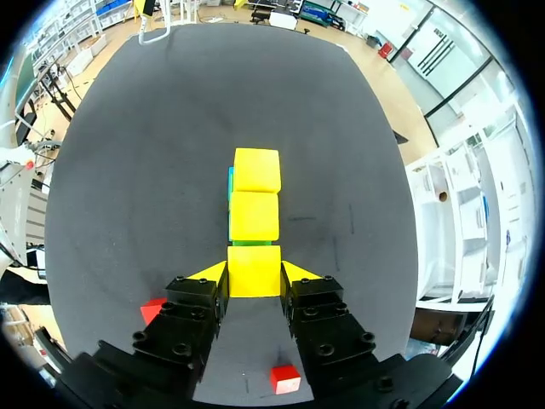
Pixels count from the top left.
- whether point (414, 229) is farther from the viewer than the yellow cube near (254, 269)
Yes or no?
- Yes.
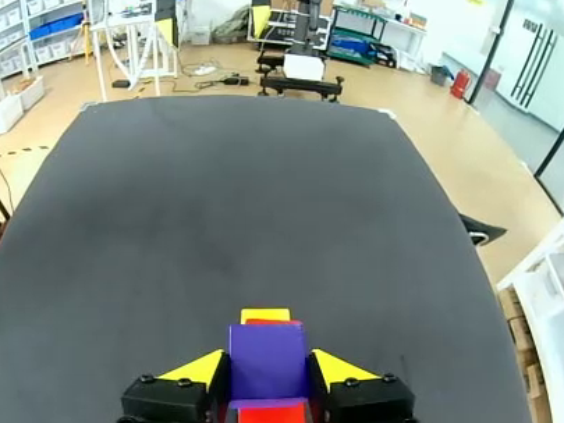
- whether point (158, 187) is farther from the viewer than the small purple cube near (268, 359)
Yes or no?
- Yes.
